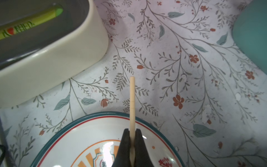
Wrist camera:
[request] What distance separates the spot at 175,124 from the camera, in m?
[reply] The distance between the lens and the spot at 175,124 is 0.139 meters.
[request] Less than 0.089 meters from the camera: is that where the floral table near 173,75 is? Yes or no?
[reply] No
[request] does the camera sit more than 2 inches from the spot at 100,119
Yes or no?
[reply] Yes
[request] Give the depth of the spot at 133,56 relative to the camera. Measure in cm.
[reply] Along the camera's viewing axis, the spot at 133,56 is 16.6 centimeters out.
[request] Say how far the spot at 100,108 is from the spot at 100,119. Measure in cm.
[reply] The spot at 100,108 and the spot at 100,119 sit about 2.5 centimeters from each other.
